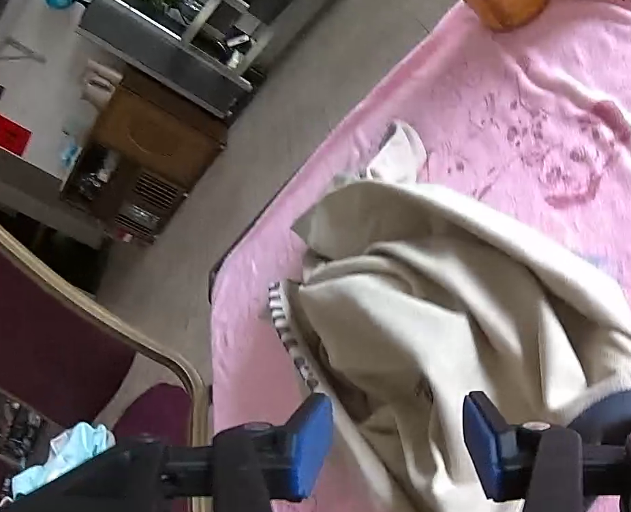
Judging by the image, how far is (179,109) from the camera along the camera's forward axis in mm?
2359

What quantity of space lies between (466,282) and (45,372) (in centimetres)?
75.5

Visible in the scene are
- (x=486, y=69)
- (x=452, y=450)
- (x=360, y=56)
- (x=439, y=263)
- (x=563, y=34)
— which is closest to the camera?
(x=452, y=450)

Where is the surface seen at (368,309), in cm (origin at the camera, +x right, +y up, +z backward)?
(3.6, -3.7, -34.6)

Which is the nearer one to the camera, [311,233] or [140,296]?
[311,233]

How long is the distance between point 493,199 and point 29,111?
2869 mm

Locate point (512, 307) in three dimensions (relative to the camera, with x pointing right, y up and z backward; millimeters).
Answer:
(123, -32, -303)

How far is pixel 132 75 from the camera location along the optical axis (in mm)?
2237

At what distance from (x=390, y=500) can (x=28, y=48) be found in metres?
2.812

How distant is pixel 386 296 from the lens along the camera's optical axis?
13.46 inches

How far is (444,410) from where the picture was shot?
0.292m

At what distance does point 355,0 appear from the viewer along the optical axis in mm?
2019

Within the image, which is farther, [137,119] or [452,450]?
[137,119]

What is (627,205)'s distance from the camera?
305 mm

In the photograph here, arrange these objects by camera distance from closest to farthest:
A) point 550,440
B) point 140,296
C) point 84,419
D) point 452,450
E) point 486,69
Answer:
point 550,440 < point 452,450 < point 486,69 < point 84,419 < point 140,296

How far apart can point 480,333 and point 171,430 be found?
1.634 ft

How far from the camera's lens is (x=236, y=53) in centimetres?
231.0

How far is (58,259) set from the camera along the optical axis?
364.7 centimetres

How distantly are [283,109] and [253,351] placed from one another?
5.220 feet

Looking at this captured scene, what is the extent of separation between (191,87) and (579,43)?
7.340 feet

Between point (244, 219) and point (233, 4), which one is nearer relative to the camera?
point (244, 219)

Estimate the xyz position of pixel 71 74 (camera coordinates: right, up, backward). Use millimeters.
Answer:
(-1339, 967, -2388)

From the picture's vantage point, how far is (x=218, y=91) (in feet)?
7.898
